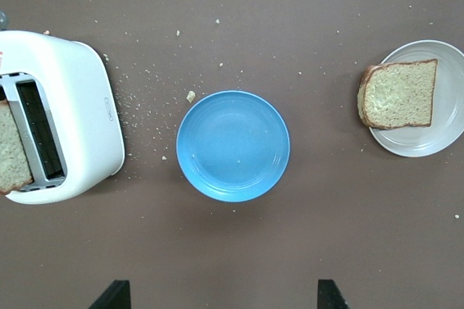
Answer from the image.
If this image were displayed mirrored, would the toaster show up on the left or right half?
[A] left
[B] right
B
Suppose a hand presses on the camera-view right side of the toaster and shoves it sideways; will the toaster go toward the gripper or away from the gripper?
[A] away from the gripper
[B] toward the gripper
A
